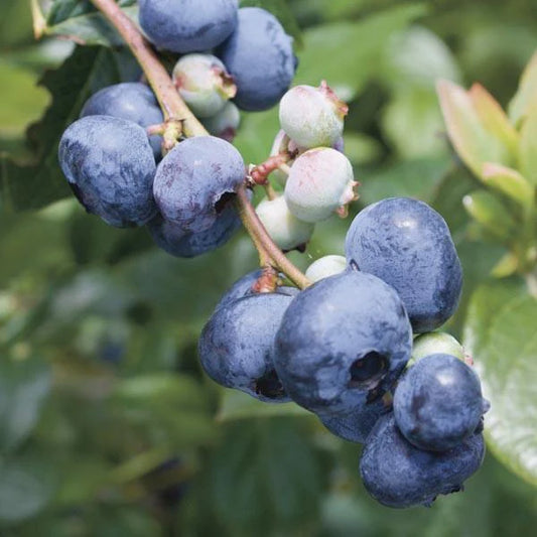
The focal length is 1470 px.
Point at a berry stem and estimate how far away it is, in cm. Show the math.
Location: (267, 241)
Edges: (237, 192), (302, 288)
Size in the image = √((302 − 237)² + (288 − 192)²) = 116 px
Physical size ≈ 1.4 cm
Distance from the camera = focal length × physical size ÷ size in the image = 1470 × 1.4 ÷ 116 = 17.7 cm
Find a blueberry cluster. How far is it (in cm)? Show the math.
Location: (366, 352)
Edges: (308, 270), (465, 479)
Size in the image = √((465 − 308)² + (479 − 270)²) = 261 px
Physical size ≈ 2.9 cm
Distance from the camera = focal length × physical size ÷ size in the image = 1470 × 2.9 ÷ 261 = 16.3 cm
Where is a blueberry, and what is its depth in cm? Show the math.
Location: (343, 343)
Edges: (296, 402), (388, 285)
Size in the image = √((388 − 296)² + (402 − 285)²) = 149 px
Physical size ≈ 1.6 cm
Distance from the camera = focal length × physical size ÷ size in the image = 1470 × 1.6 ÷ 149 = 15.8 cm
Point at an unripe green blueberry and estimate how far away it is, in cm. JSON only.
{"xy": [319, 184], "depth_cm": 17.9}
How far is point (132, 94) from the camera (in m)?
0.20
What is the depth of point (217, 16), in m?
0.21
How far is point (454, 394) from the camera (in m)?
0.16
